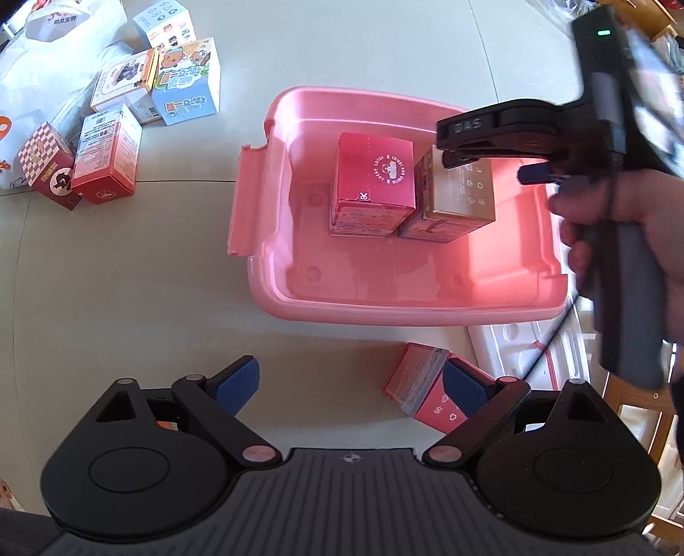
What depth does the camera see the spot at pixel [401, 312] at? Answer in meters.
Approximately 0.21 meters.
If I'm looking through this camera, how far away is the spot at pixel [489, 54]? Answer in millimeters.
Approximately 460 millimeters.
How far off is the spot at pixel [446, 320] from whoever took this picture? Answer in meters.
Approximately 0.22 meters.
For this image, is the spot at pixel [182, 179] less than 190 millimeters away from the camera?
No.
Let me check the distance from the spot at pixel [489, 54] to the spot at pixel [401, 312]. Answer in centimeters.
Approximately 58 centimeters.
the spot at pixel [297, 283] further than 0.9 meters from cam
No.
